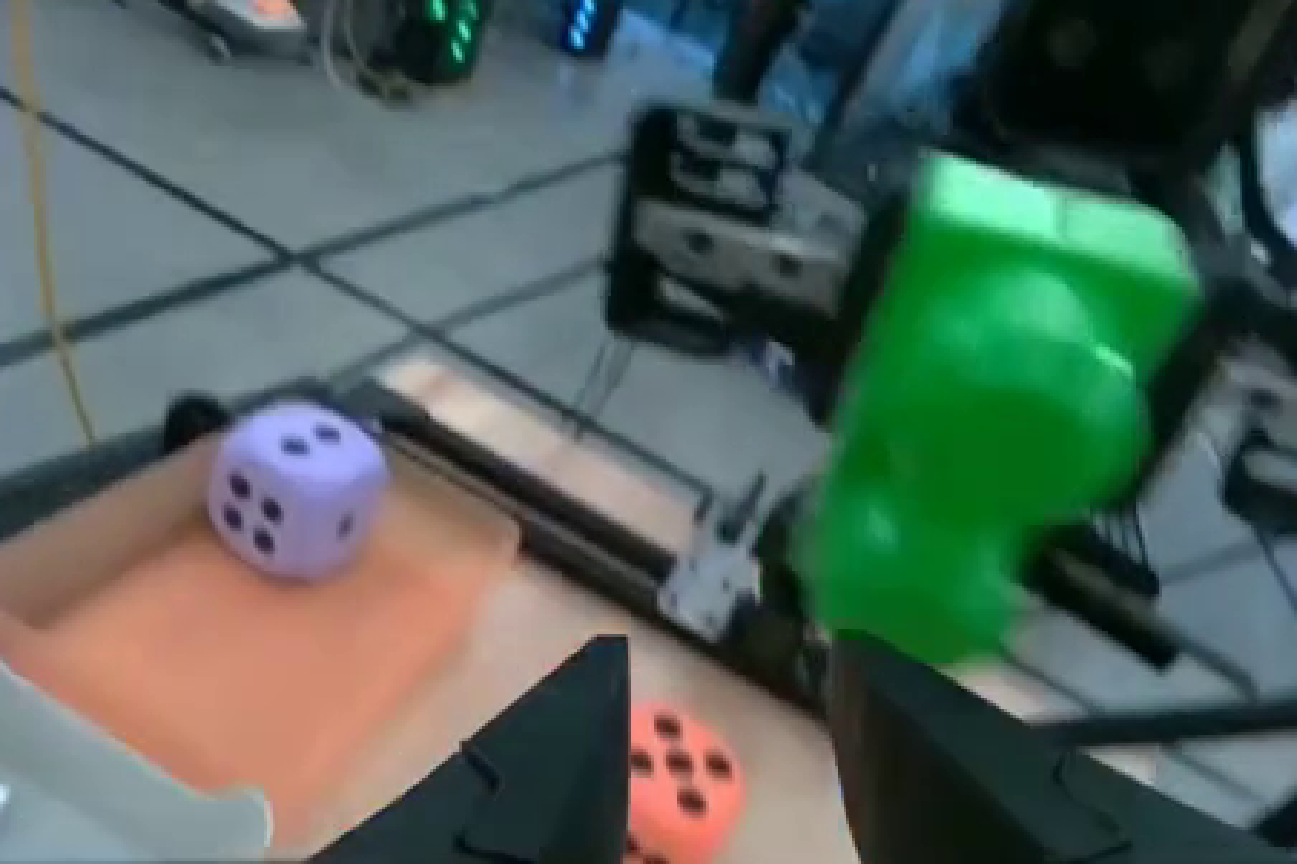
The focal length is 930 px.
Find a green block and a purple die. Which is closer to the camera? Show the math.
Green block: at (994, 406), depth ≈ 10.2 cm
Purple die: at (296, 492), depth ≈ 53.9 cm
Comparison: 10.2 < 53.9
Closer: green block
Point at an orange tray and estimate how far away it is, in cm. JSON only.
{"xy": [205, 650], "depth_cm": 51.3}
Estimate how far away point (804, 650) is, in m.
0.67
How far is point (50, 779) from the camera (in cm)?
41.2
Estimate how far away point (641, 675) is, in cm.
63.6
